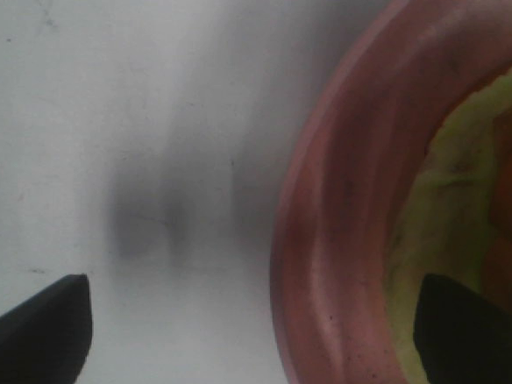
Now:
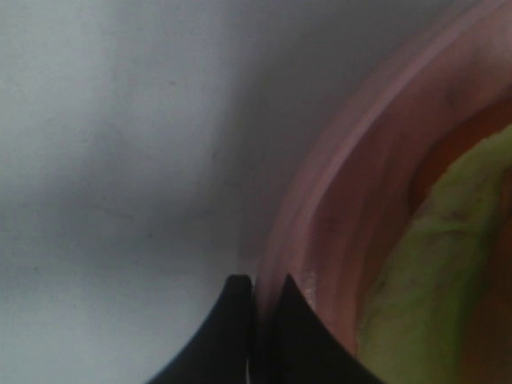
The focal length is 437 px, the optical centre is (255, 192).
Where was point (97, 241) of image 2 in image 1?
[140, 244]
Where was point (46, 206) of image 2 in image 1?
[97, 216]
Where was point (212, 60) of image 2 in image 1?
[219, 82]
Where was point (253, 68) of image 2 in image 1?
[256, 85]
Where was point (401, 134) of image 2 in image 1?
[395, 126]
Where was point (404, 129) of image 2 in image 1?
[396, 120]
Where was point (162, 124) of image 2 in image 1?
[184, 140]
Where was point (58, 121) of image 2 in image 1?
[101, 146]
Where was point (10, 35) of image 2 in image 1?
[61, 82]
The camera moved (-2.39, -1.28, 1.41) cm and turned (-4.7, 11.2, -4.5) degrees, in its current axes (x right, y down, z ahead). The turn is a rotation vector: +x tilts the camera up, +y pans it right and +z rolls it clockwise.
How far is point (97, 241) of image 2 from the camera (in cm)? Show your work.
Same point in image 1: (140, 244)
Lens distortion: small
Without the rotation = (140, 244) rotated by (4.7, -11.2, 4.5) degrees = (41, 197)
Shift in x = 41 - 97 = -56 px
Pixels from centre = 41 - 255 = -214 px
Depth = (focal length * move right - pixels from centre * move ahead) / shift = (437 * (-2.39) - (-214) * 1.41) / (-56) = (-1044.43 - (-301.74)) / (-56) = -742.69 / (-56) = 13.3 cm
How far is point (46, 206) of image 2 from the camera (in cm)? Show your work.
Same point in image 1: (97, 216)
Lens distortion: small
Without the rotation = (97, 216) rotated by (4.7, -11.2, 4.5) degrees = (-8, 163)
Shift in x = -8 - 46 = -54 px
Pixels from centre = -8 - 255 = -263 px
Depth = (focal length * move right - pixels from centre * move ahead) / shift = (437 * (-2.39) - (-263) * 1.41) / (-54) = (-1044.43 - (-370.83)) / (-54) = -673.6 / (-54) = 12.5 cm
